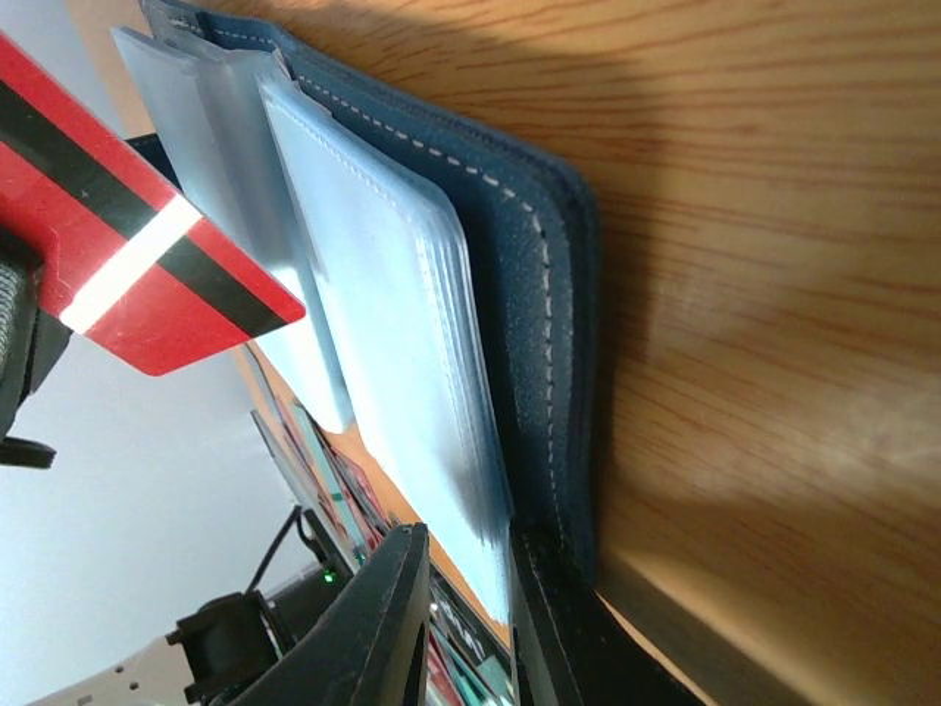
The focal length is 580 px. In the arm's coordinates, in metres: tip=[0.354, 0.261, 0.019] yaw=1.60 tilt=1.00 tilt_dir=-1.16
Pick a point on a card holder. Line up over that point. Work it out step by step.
Card holder: pixel (200, 96)
Where the gripper would land: (480, 547)
Gap right in the image ~ -0.076 m
Gap up in the image ~ 0.052 m
Image right, in the arm's axes = (cos(yaw), sin(yaw)) = (cos(1.60), sin(1.60)) = (-0.029, 1.000)
Image up, in the arm's axes = (-sin(yaw), cos(yaw)) = (-1.000, -0.029)
Move = gap right * image right + gap up * image up = -0.076 * (-0.029, 1.000) + 0.052 * (-1.000, -0.029) = (-0.050, -0.078) m
Target = tip + move = (0.354, 0.261) + (-0.050, -0.078) = (0.304, 0.183) m
Distance to move = sqrt((-0.050)**2 + (-0.078)**2) = 0.093 m
Lined up already (within 0.02 m)? 0.093 >= 0.02, so no
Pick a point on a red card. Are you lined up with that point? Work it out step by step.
Red card: pixel (144, 278)
Where the gripper would land: (480, 547)
Gap right in the image ~ -0.069 m
Gap up in the image ~ 0.025 m
Image right, in the arm's axes = (cos(yaw), sin(yaw)) = (cos(1.60), sin(1.60)) = (-0.029, 1.000)
Image up, in the arm's axes = (-sin(yaw), cos(yaw)) = (-1.000, -0.029)
Move = gap right * image right + gap up * image up = -0.069 * (-0.029, 1.000) + 0.025 * (-1.000, -0.029) = (-0.023, -0.070) m
Target = tip + move = (0.354, 0.261) + (-0.023, -0.070) = (0.331, 0.191) m
Distance to move = sqrt((-0.023)**2 + (-0.070)**2) = 0.074 m
Lined up (within 0.02 m)? 0.074 >= 0.02, so no
